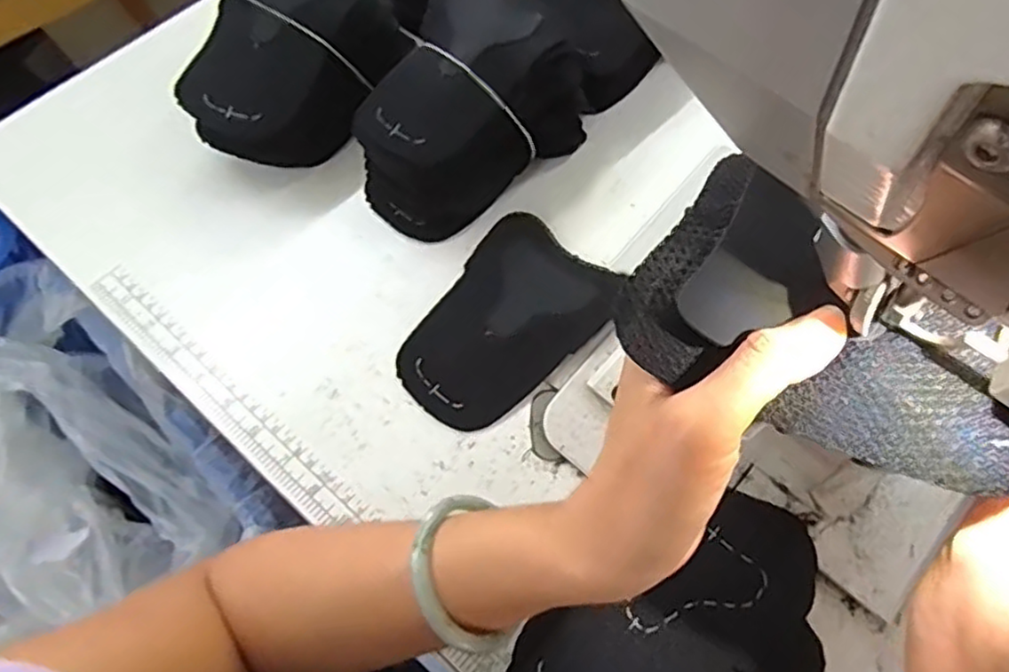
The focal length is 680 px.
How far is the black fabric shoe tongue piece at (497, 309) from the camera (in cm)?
42.2
